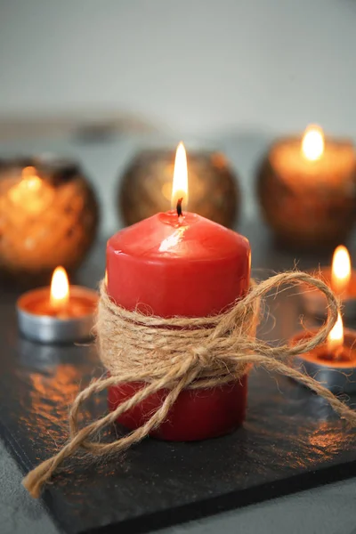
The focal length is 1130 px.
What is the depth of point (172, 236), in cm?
45.4
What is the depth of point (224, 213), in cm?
68.9
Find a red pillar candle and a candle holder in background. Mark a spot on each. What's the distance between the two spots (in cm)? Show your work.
Red pillar candle: pixel (182, 289), depth ≈ 44.7 cm
Candle holder in background: pixel (158, 186), depth ≈ 67.7 cm
Offset across the image ≈ 5.9 cm
Depth offset = 67.7 − 44.7 = 23.0 cm
Distance = √(offset across the image² + depth offset²) = √(5.9² + 23.0²) = 23.7 cm
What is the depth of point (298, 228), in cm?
71.2
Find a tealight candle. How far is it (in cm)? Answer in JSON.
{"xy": [57, 311], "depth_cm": 58.3}
